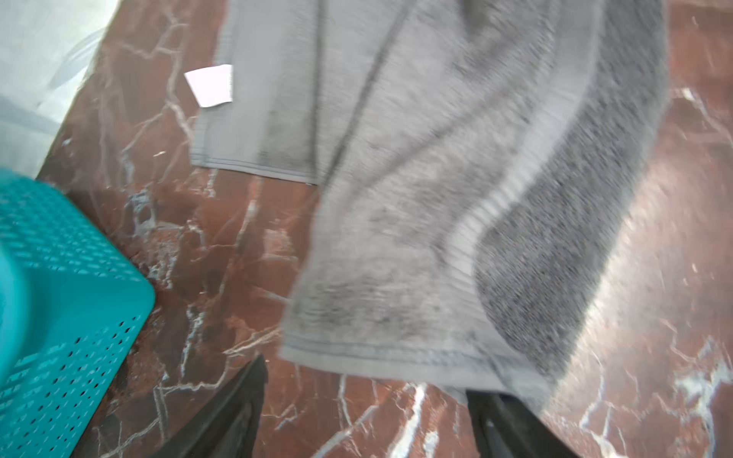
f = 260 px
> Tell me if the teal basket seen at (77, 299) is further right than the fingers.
No
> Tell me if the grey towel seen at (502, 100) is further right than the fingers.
Yes
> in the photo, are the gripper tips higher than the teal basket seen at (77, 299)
No
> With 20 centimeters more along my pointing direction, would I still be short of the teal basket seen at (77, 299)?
No
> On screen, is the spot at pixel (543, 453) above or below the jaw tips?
Below
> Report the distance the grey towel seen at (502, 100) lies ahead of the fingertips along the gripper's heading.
4 inches
